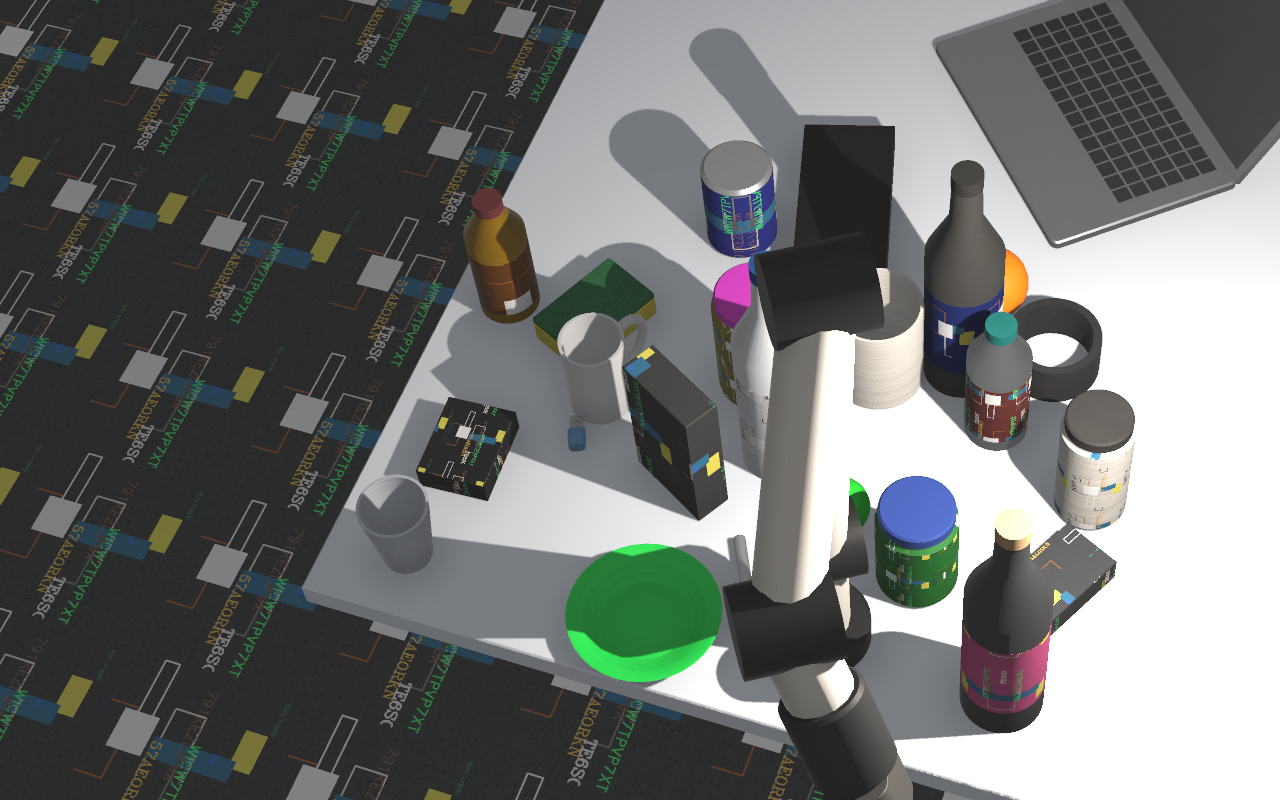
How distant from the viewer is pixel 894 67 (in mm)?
2540

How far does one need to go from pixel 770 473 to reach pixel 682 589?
58.5 cm

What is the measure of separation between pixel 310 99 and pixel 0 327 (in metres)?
0.61

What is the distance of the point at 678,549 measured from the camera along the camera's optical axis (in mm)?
2191

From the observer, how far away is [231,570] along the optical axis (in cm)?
321.4

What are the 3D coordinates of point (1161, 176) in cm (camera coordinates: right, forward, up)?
(54.5, 240.2, 23.4)

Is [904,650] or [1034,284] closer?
[904,650]

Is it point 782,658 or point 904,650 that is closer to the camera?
point 782,658

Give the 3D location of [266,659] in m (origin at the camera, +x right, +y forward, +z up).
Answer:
(-0.508, 3.128, -0.353)

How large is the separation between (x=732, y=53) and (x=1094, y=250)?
0.48 meters

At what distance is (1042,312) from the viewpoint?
2288mm

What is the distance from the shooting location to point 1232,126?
94.30 inches

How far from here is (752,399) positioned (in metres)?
2.14

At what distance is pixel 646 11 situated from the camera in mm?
2625

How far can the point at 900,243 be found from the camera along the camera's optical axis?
240.1 centimetres

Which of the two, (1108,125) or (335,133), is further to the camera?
(335,133)

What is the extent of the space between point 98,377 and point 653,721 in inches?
40.50
